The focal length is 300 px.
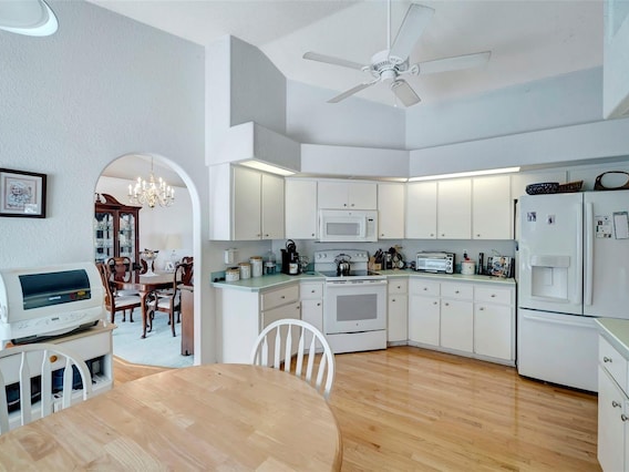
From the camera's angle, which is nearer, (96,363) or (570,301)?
(96,363)

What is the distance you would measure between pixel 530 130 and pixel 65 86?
440 cm

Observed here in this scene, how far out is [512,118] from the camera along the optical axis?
3545 mm

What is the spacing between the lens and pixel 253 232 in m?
3.23

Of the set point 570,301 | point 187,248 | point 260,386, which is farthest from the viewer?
point 187,248

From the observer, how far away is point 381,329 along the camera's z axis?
363 centimetres

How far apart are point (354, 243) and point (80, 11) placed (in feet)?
11.5

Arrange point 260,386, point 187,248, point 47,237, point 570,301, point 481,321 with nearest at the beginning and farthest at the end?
point 260,386
point 47,237
point 570,301
point 481,321
point 187,248

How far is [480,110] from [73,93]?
4092 mm

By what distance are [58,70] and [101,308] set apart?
168 centimetres

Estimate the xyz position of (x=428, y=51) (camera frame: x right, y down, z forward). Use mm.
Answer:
(1072, -1746, 2884)

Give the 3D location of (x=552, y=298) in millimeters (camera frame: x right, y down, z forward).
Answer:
(2156, 569, 2780)

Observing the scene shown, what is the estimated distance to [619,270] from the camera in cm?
253

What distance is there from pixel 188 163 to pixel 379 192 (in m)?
2.27

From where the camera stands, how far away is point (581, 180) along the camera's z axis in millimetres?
3123

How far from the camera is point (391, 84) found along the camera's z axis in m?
2.29

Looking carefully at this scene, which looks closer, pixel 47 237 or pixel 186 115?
pixel 47 237

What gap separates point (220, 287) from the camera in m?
3.10

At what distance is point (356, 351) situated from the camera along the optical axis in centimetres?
355

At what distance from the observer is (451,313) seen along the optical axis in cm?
347

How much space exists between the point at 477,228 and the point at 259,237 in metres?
2.53

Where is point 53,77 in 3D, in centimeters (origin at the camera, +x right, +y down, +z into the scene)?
(-180, -110, 207)

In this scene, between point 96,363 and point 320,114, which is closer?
point 96,363
